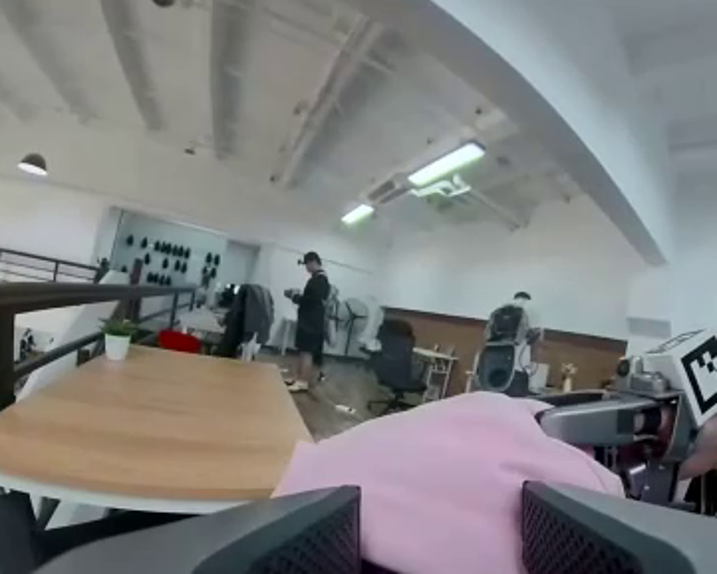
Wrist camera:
### Depth to the spot at (441, 140), please. (in m) Digits only.
3.48

### In this picture, how far from the camera is the spot at (239, 145) (m)? Digits only.
5.47

### Does the spot at (491, 251) appear deeper in the image than the spot at (328, 404)? Answer yes or no.
Yes.

### Can you see whether the spot at (447, 358) or the spot at (714, 275) is farther from the camera?
spot at (447, 358)

### What's the z-distance of the spot at (704, 177) from the camera (m)? Digits only.
1.59

### How far apart are the spot at (447, 358) and the spot at (491, 251) in real space, point to point (m)? Digits only.
1.77

